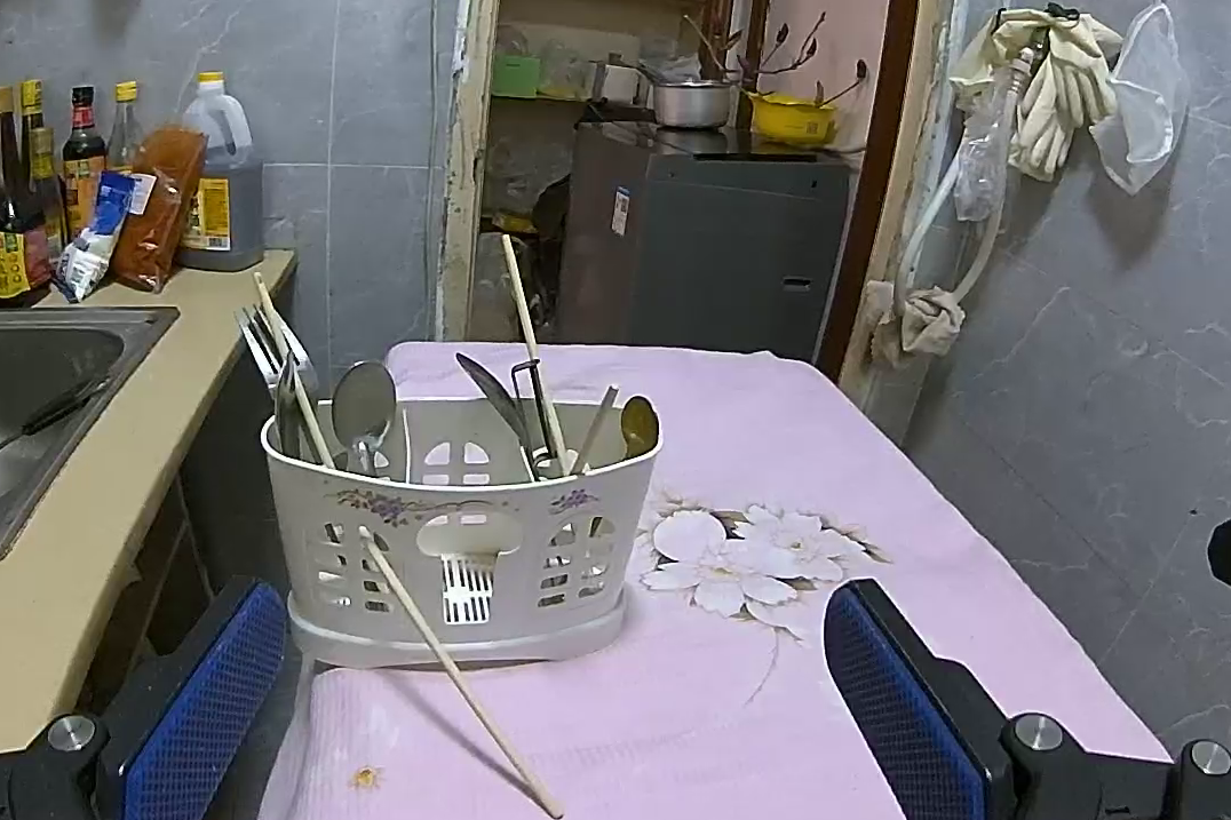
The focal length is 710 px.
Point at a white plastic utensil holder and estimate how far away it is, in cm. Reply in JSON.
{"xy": [511, 565], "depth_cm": 32.0}
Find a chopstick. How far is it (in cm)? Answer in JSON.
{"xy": [550, 415], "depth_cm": 35.6}
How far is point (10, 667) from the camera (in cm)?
27.0
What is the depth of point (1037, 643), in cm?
38.1
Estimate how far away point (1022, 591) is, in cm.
43.2
